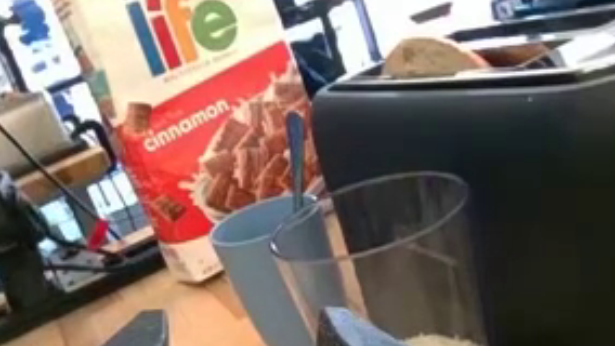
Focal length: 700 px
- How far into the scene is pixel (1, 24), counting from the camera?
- 376.3 cm
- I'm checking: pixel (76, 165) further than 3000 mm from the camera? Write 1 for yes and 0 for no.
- 0
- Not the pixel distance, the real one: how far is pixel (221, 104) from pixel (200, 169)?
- 6.8 cm
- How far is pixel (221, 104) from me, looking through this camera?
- 69.7 cm
